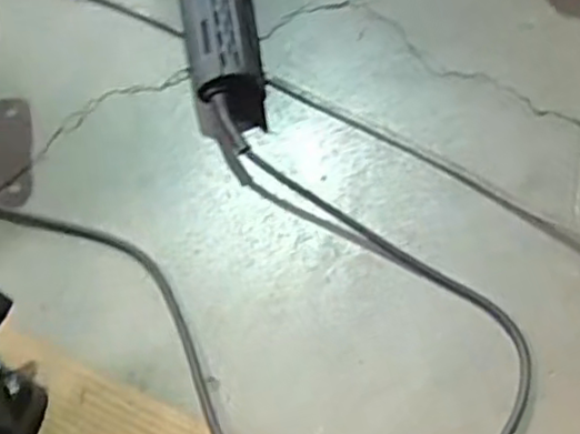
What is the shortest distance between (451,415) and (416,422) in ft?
0.084

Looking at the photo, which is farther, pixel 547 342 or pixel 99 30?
pixel 99 30

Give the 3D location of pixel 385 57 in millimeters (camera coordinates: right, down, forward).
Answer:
(79, -134, 644)

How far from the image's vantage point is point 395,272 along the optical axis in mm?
577

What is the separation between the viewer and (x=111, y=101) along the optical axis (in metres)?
0.629

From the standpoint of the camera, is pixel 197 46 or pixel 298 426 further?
pixel 197 46

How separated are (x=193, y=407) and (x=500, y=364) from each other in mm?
222

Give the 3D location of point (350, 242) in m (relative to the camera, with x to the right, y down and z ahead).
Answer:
(0.045, 0.019, 0.581)

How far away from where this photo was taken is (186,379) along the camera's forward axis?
54.9 cm

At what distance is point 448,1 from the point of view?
0.668 metres

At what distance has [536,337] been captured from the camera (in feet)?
1.835

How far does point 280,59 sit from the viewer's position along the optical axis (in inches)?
25.16

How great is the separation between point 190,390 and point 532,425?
238 mm

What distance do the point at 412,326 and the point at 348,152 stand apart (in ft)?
0.477

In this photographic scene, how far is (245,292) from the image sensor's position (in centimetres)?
57.4

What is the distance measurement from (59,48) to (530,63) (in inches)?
15.73

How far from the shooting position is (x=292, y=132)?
2.032 feet

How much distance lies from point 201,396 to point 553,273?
0.899ft

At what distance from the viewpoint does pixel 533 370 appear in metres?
0.550

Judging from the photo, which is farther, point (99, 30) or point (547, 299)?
point (99, 30)

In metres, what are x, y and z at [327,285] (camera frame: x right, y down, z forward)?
(0.027, 0.051, 0.574)
